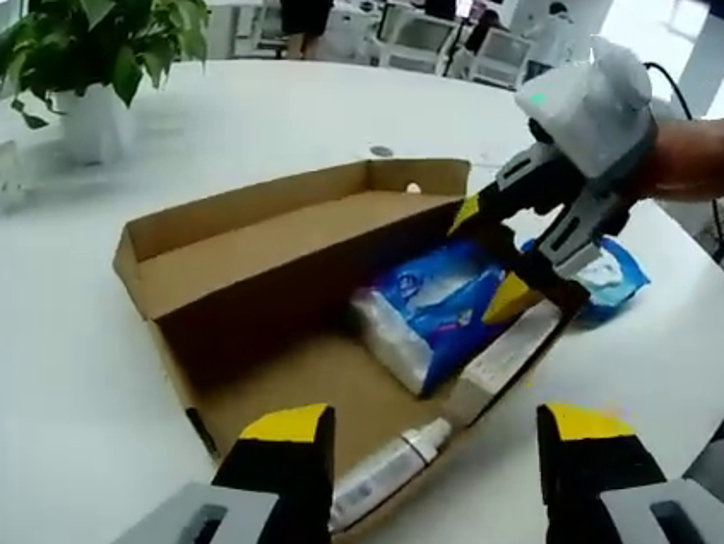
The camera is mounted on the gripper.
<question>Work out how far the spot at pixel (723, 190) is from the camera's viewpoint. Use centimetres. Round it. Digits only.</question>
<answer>14</answer>
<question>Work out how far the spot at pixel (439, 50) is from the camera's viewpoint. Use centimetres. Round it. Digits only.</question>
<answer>227</answer>
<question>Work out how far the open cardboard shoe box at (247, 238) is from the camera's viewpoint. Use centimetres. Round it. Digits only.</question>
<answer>32</answer>
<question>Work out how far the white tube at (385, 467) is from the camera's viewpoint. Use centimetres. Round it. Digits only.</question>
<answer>20</answer>
